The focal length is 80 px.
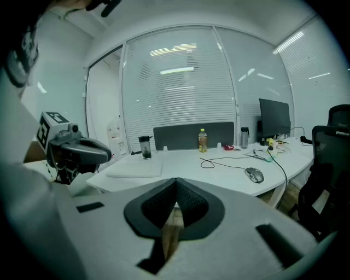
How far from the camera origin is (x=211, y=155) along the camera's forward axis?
2.045ft

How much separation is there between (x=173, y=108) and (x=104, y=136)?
6.347ft

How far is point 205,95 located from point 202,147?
1.658 feet

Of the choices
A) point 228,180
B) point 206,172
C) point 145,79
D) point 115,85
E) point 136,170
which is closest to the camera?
point 228,180

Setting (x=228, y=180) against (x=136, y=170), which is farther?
(x=136, y=170)

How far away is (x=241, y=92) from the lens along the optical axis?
0.668 metres

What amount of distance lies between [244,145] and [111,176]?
1097 mm

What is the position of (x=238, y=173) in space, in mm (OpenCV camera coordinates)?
(322, 190, 343)

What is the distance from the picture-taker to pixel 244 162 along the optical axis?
436 mm

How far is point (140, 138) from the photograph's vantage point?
658 millimetres

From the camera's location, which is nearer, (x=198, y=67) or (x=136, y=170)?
(x=136, y=170)

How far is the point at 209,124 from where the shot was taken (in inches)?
29.15

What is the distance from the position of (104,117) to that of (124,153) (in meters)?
1.041

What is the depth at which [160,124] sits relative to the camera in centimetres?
83.6

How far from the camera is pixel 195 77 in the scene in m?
0.716

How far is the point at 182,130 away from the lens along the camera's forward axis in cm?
78.2

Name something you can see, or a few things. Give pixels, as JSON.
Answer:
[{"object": "mouse", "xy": [255, 175]}]

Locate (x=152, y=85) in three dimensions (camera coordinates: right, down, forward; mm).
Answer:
(-244, -550, 783)
